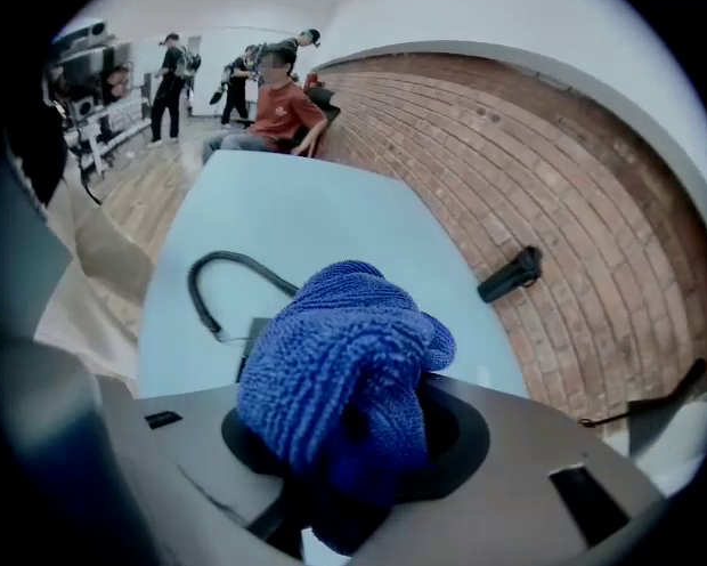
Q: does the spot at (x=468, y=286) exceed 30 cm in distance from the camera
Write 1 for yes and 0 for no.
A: 1
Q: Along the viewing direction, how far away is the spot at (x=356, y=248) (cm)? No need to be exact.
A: 35 cm.
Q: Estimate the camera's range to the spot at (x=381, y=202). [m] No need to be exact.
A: 0.51 m.
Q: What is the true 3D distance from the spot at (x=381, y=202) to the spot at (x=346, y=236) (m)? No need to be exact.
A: 0.25 m.
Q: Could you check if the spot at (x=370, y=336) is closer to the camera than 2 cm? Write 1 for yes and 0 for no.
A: 0
